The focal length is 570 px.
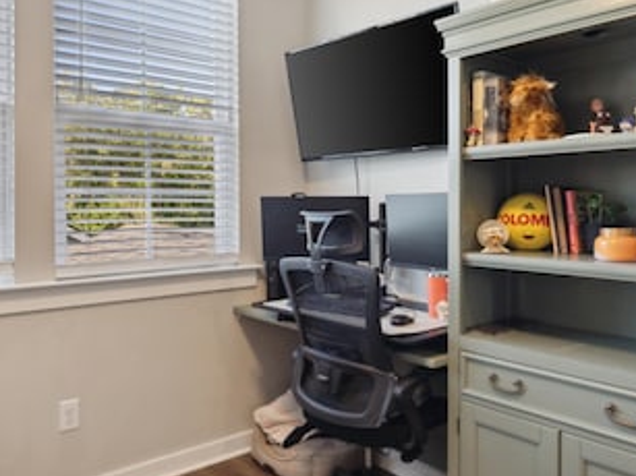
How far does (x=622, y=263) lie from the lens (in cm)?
163

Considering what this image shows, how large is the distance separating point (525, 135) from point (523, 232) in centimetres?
32

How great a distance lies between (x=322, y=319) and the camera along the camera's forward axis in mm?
2085

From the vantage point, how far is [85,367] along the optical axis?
239 centimetres

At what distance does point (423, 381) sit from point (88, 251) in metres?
1.47

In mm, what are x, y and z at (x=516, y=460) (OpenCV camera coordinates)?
(603, 674, 1812)

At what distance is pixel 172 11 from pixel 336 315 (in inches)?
64.8

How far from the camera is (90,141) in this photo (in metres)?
2.39

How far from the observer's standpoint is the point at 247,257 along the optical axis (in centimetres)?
293

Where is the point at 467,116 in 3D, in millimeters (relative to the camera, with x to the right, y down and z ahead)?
(501, -415, 1930)

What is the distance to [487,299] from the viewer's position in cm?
204

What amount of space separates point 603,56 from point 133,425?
2.37 m

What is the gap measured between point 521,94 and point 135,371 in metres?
1.93

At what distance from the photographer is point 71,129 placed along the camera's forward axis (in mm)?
2341

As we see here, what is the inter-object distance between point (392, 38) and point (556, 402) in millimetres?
1547

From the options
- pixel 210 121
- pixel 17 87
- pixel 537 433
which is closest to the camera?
pixel 537 433

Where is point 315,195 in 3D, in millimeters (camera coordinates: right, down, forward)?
(-16, -228, 2956)

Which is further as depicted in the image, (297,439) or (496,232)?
(297,439)

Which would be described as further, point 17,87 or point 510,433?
point 17,87

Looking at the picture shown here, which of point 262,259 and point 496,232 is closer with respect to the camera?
point 496,232

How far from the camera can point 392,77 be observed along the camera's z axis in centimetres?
243

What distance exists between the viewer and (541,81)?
1.86 metres

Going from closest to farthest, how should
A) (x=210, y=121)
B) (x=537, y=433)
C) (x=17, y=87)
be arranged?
1. (x=537, y=433)
2. (x=17, y=87)
3. (x=210, y=121)
